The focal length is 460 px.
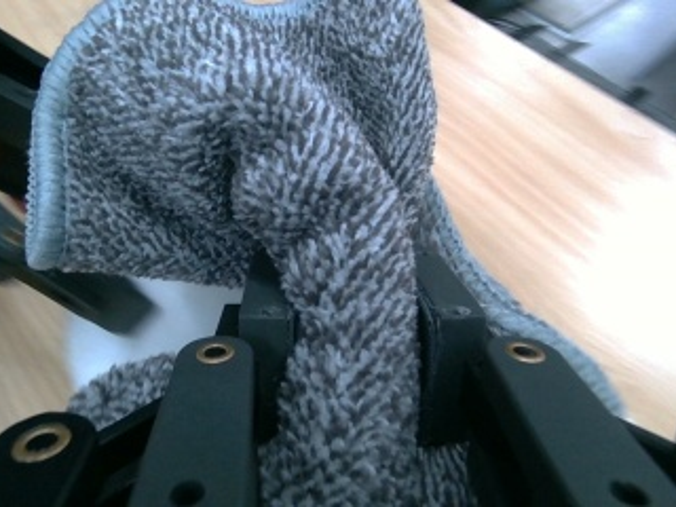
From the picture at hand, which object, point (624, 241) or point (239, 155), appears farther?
point (624, 241)

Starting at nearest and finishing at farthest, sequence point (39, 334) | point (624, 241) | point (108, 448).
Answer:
point (108, 448)
point (39, 334)
point (624, 241)

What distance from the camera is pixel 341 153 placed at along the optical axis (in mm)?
76

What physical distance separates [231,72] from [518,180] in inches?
9.83

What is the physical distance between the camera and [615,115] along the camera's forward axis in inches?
13.00

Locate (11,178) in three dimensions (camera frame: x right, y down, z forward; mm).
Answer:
(-130, -30, 173)

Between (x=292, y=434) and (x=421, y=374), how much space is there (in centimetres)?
2.3

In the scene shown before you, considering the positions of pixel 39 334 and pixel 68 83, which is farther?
pixel 39 334

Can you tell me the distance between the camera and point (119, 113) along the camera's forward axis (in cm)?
7.6

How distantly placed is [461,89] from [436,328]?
0.966ft

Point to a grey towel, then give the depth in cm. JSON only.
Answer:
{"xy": [282, 159], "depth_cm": 7.5}

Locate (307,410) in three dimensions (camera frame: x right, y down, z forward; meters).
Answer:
(-0.005, 0.025, 0.073)

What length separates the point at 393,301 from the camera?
0.075 m

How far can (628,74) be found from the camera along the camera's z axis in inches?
56.62

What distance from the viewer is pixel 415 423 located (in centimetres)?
7.6

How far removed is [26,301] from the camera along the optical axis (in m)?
0.215

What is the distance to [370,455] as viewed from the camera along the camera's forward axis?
2.79 inches
